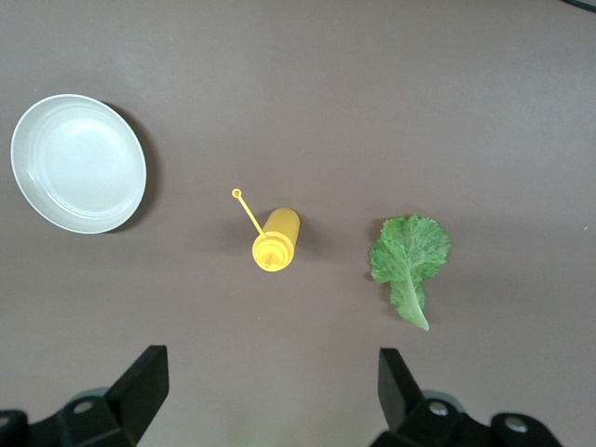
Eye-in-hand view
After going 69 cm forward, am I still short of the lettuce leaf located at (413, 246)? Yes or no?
No.
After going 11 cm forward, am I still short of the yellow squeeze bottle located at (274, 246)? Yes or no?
Yes.
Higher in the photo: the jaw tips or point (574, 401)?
The jaw tips are higher in the photo.
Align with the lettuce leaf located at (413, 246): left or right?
My answer: right.
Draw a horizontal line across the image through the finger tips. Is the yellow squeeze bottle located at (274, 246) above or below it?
In the image, the yellow squeeze bottle located at (274, 246) is above the finger tips.
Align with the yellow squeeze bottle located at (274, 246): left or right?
I'd say left.
